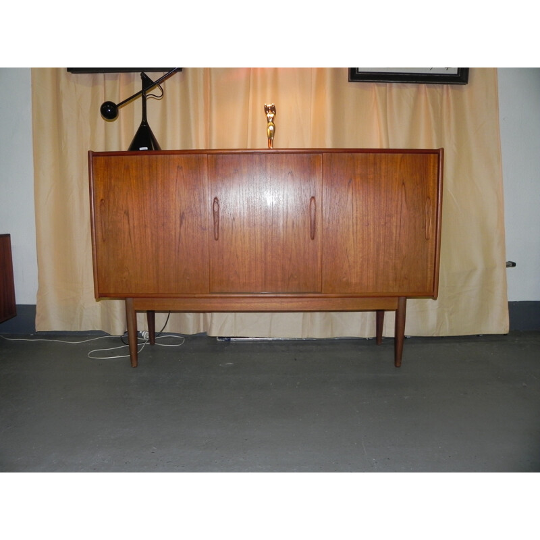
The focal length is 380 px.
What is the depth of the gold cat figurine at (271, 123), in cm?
187.9
